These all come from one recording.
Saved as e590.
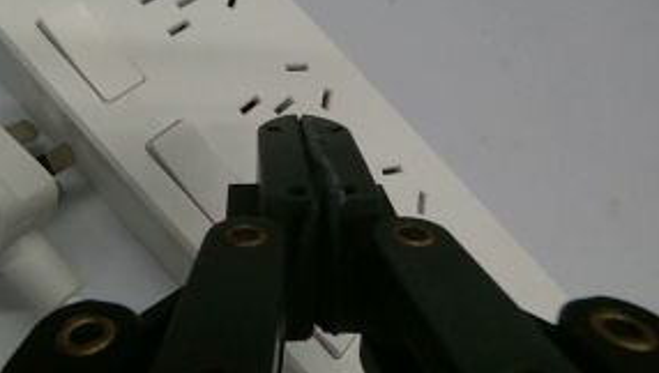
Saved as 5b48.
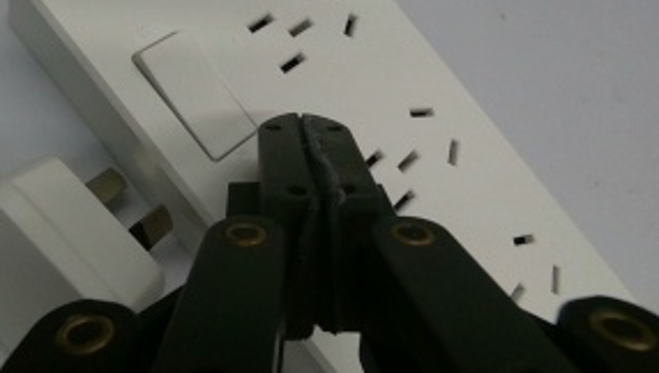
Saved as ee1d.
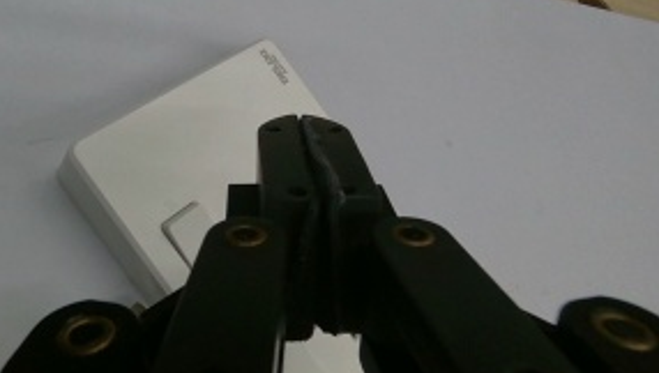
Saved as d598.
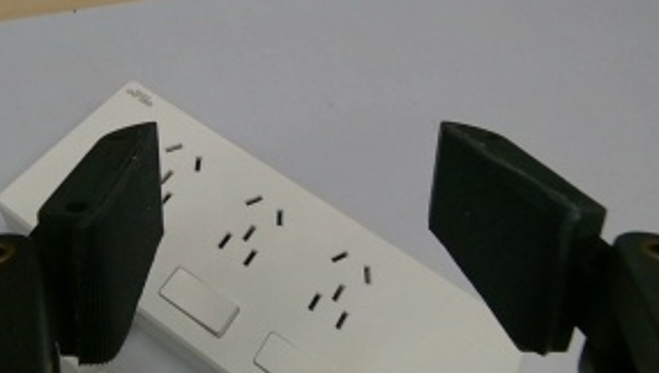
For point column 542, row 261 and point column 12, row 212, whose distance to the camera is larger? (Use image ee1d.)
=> Probably point column 542, row 261.
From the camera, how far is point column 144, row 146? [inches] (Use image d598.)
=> Around 3.7 in.
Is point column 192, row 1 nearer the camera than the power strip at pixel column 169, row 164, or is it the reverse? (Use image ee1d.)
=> The power strip at pixel column 169, row 164 is closest.
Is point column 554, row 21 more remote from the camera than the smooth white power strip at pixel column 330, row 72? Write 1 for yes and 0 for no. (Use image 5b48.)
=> 1
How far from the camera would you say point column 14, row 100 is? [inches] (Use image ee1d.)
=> It's 5.9 in away.
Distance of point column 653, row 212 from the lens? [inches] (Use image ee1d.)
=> I'd say 12.9 in.
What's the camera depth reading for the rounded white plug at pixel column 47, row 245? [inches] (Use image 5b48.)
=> Roughly 3.0 in from the viewpoint.
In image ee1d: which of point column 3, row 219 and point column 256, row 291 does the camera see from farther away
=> Point column 3, row 219 is the more distant one.
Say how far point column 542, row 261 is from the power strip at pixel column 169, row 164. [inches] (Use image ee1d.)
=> It's about 7.6 in.
